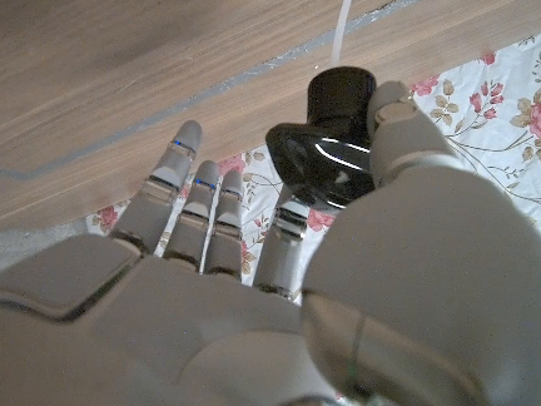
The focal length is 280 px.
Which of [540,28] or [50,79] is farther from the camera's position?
[540,28]

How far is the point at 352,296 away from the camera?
4.8 cm

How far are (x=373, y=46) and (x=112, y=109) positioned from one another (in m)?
0.287

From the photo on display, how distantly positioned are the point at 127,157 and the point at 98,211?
0.944ft

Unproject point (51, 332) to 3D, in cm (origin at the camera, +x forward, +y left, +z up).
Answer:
(4.8, 4.0, -2.2)

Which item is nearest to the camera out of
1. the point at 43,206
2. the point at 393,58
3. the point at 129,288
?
the point at 129,288

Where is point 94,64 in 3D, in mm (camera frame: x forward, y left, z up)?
(197, 129, 93)

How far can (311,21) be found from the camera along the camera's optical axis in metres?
0.246

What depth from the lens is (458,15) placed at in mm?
334

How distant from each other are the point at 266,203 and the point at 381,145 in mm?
468

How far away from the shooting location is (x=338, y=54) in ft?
0.987

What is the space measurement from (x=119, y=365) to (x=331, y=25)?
290 mm

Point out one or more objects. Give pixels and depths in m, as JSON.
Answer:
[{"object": "black pump", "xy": [333, 114], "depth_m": 0.119}]

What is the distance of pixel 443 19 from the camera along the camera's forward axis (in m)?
0.329

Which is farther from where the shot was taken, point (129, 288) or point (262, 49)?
point (262, 49)

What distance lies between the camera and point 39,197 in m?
0.390

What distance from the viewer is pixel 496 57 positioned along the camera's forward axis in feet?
1.678

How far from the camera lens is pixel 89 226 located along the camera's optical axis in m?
0.590
